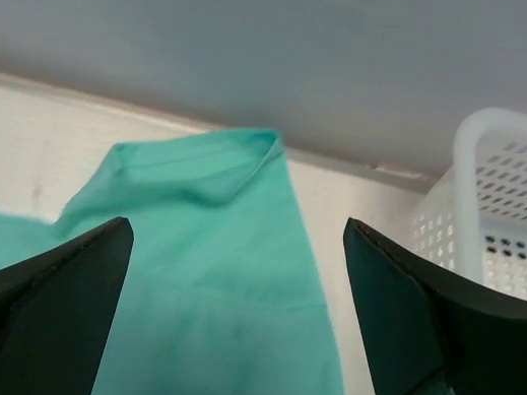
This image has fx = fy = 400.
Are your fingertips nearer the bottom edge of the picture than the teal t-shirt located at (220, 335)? No.
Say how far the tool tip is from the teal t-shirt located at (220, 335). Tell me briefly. Roughly 13.5 centimetres.
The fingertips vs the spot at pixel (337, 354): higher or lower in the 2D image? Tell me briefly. The fingertips are higher in the 2D image.
